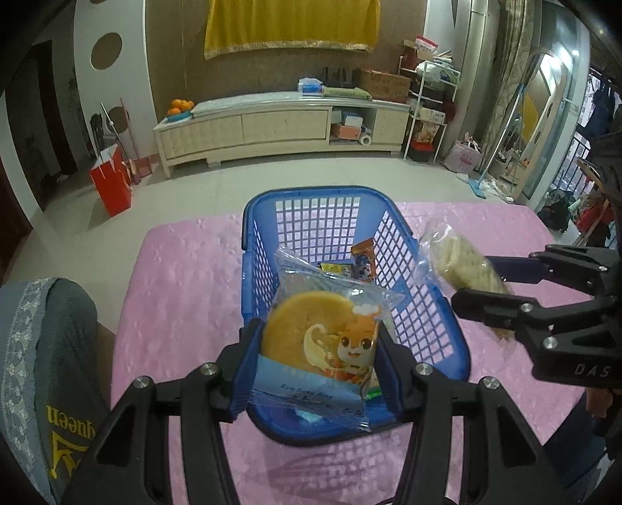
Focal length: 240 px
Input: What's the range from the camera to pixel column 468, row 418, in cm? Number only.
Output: 5.6
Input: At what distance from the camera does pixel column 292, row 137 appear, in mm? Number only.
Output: 1356
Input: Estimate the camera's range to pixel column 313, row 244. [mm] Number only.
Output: 338
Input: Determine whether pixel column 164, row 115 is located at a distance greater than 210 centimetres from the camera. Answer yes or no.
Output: No.
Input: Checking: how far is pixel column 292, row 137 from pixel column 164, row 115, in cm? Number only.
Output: 102.0
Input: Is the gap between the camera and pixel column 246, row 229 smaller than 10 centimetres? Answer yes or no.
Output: No.
